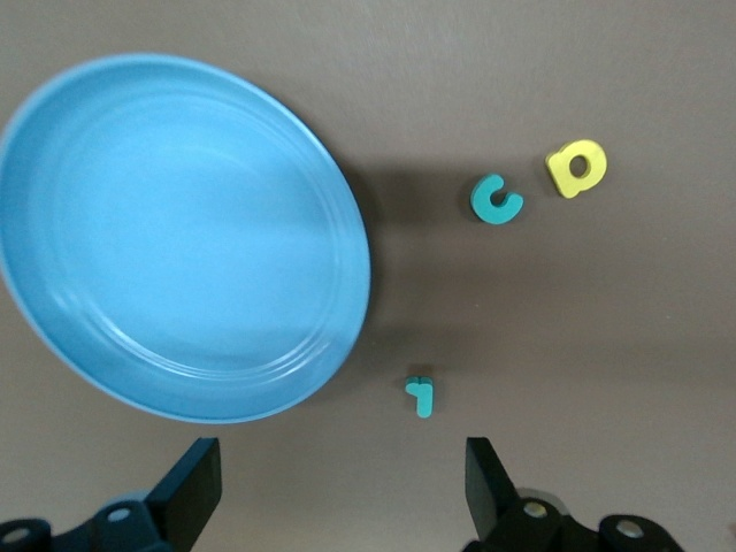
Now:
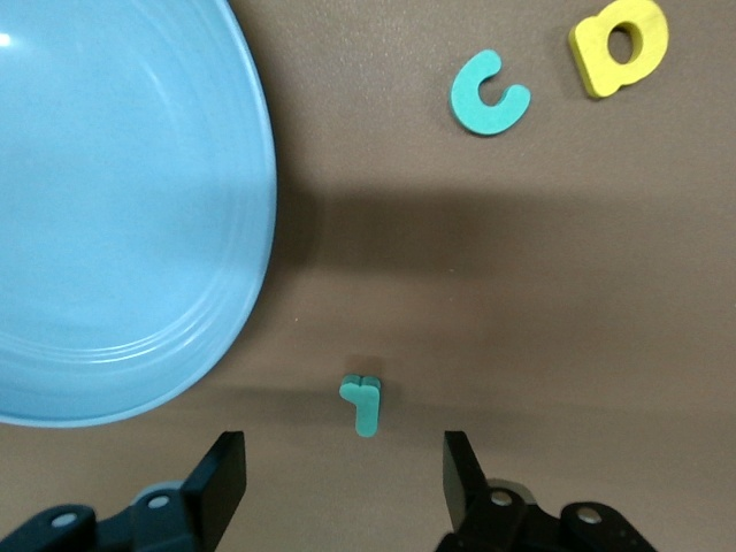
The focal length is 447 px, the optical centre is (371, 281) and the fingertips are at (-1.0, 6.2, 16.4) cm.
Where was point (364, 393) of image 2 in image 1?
[422, 388]
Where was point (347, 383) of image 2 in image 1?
[410, 382]
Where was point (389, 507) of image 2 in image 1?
[441, 466]
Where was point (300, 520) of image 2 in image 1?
[378, 478]
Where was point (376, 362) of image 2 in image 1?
[428, 368]
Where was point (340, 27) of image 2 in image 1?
[397, 157]
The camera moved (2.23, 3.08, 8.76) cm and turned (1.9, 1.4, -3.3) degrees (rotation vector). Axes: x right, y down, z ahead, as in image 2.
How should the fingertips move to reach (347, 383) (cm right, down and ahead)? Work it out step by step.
Match in image 1: (410, 382)
Lens distortion: small
With the camera's turn undone = (410, 382) rotated by (-1.9, -1.4, 3.3) degrees = (393, 399)
Parallax in x = 393 - 347 = 46 px
Pixels from centre = 393 - 371 = 22 px
Depth = (focal length * move right - pixels from centre * move ahead) / parallax = (447 * 2.23 - 22 * 8.76) / 46 = (996.81 - 192.72) / 46 = 804.09 / 46 = 17.5 cm
Right of the camera = (x - centre x) * depth / focal length = (347 - 371) * 17.5 / 447 = -0.9 cm
Down from the camera = (y - centre y) * depth / focal length = (383 - 281) * 17.5 / 447 = 4.0 cm
From the fingertips = (right, down, depth) - fingertips = (-0.9, 4.0, 17.5) - (-1.0, 6.2, 16.4) = (0.1, -2.2, 1.1) cm
Between the fingers? no
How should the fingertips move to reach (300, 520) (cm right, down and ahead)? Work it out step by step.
Match in image 1: (378, 478)
Lens distortion: small
With the camera's turn undone = (378, 478) rotated by (-1.9, -1.4, 3.3) degrees = (355, 496)
Parallax in x = 355 - 300 = 55 px
Pixels from centre = 355 - 371 = -16 px
Depth = (focal length * move right - pixels from centre * move ahead) / parallax = (447 * 2.23 - (-16) * 8.76) / 55 = (996.81 - (-140.16)) / 55 = 1136.97 / 55 = 20.7 cm
Right of the camera = (x - centre x) * depth / focal length = (300 - 371) * 20.7 / 447 = -3.3 cm
Down from the camera = (y - centre y) * depth / focal length = (520 - 281) * 20.7 / 447 = 11.1 cm
From the fingertips = (right, down, depth) - fingertips = (-3.3, 11.1, 20.7) - (-1.0, 6.2, 16.4) = (-2.3, 4.9, 4.3) cm
Between the fingers? no
